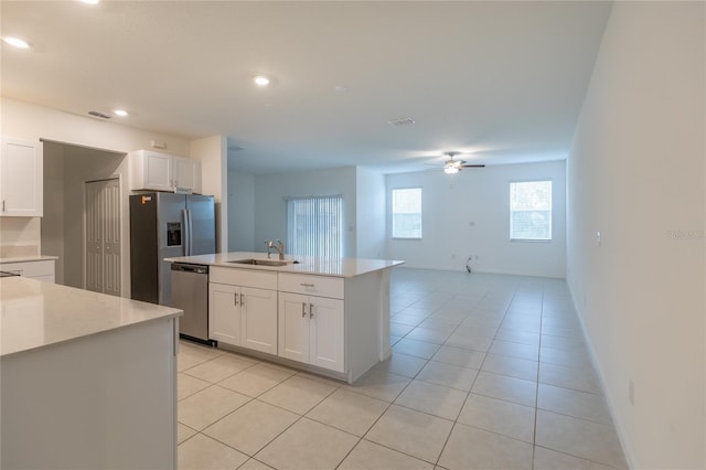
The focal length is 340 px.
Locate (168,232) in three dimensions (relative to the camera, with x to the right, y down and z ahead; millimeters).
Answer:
(-2467, -37, 4488)

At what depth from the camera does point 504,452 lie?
73.7 inches

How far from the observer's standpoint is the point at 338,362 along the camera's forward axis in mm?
2670

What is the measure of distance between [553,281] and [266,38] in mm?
7099

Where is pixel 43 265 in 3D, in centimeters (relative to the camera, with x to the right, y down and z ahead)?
(-341, 33, 370)

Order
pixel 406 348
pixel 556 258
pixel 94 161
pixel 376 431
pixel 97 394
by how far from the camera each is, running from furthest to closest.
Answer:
pixel 556 258 → pixel 94 161 → pixel 406 348 → pixel 376 431 → pixel 97 394

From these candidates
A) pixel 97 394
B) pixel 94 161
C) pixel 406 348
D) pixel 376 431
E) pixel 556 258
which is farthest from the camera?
pixel 556 258

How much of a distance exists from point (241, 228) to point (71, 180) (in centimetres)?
413

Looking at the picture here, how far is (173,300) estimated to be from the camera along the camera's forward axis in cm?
371

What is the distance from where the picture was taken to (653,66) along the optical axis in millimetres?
1413

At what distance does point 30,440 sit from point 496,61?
3.56 m

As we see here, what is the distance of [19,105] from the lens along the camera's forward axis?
12.3ft

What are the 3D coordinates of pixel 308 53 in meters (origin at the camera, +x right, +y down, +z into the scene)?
(-0.36, -1.47, 2.73)

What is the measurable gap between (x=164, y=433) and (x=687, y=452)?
188 centimetres

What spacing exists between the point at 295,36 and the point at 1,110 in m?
3.53

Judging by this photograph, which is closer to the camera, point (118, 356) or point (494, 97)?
point (118, 356)

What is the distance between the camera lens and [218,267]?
334 centimetres

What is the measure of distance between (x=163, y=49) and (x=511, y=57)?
2821mm

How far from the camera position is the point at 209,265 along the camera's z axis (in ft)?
11.2

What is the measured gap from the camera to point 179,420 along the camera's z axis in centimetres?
216

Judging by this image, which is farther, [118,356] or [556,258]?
[556,258]

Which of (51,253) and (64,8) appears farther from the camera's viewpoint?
(51,253)

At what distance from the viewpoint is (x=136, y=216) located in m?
4.60
